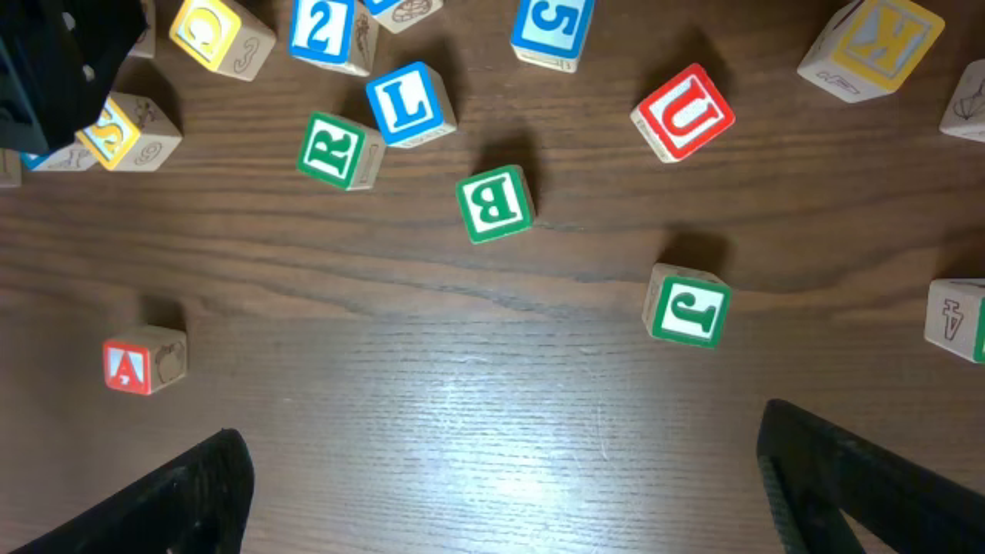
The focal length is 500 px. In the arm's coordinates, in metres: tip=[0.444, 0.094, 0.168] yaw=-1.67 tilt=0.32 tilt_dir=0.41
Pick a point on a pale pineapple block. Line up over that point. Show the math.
Pale pineapple block: pixel (131, 139)
Spot straight below the gripper: (542, 291)
Offset right in the image ≈ -0.209 m
Offset up in the image ≈ 0.078 m
Image right, in the arm's axes = (cos(yaw), sin(yaw)) = (cos(-1.67), sin(-1.67)) = (-0.099, -0.995)
Image up, in the arm's axes = (-sin(yaw), cos(yaw)) = (0.995, -0.099)
Move = offset right · image right + offset up · image up = -0.209 · (-0.099, -0.995) + 0.078 · (0.995, -0.099) = (0.098, 0.200) m
New position = tip + move = (0.444, 0.094) + (0.098, 0.200) = (0.542, 0.294) m
Distance to move = √(0.098² + 0.200²) = 0.223 m
Lined up before the move (within 0.02 m)? 0.223 ≥ 0.02, so no
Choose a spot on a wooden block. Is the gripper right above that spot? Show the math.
Wooden block: pixel (145, 354)
Spot straight below the gripper: (542, 291)
Offset right in the image ≈ -0.220 m
Offset up in the image ≈ -0.039 m
Image right, in the arm's axes = (cos(yaw), sin(yaw)) = (cos(-1.67), sin(-1.67)) = (-0.099, -0.995)
Image up, in the arm's axes = (-sin(yaw), cos(yaw)) = (0.995, -0.099)
Move = offset right · image right + offset up · image up = -0.220 · (-0.099, -0.995) + (-0.039) · (0.995, -0.099) = (-0.017, 0.223) m
New position = tip + move = (0.444, 0.094) + (-0.017, 0.223) = (0.427, 0.317) m
Distance to move = √((-0.017)² + 0.223²) = 0.224 m
Lined up (within 0.02 m)? 0.224 ≥ 0.02, so no
